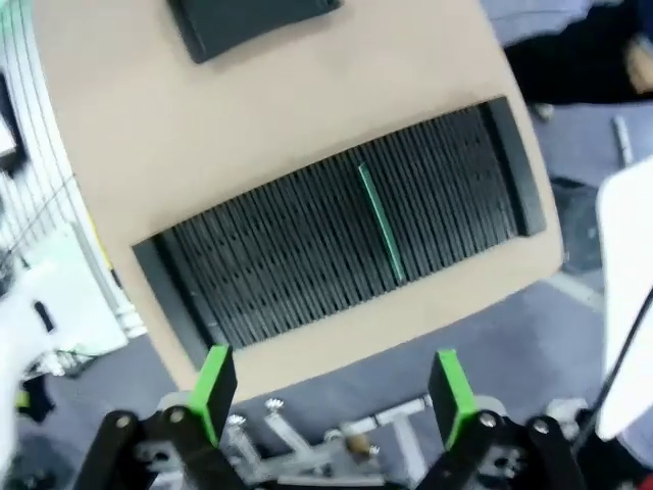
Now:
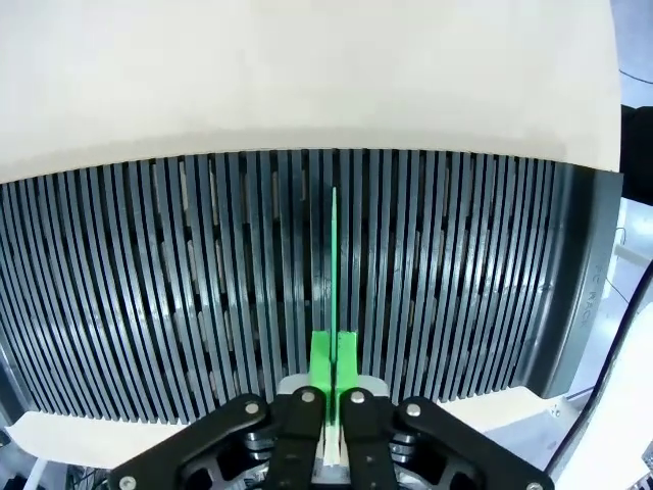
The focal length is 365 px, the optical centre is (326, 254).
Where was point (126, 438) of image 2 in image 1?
[283, 362]
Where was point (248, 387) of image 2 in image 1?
[348, 285]
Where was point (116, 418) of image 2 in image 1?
[277, 339]
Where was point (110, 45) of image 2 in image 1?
[221, 138]
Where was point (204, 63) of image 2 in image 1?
[274, 133]
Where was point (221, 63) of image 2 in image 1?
[282, 131]
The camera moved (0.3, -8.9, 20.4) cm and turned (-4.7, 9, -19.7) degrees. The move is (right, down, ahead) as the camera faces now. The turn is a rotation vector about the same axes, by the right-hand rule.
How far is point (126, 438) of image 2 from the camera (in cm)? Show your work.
In image 1: (283, 362)
Lens distortion: too large to triangulate
Depth ≈ 24.3 cm
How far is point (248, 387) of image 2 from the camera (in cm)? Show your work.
In image 1: (348, 285)
Lens distortion: too large to triangulate
Depth ≈ 22.2 cm
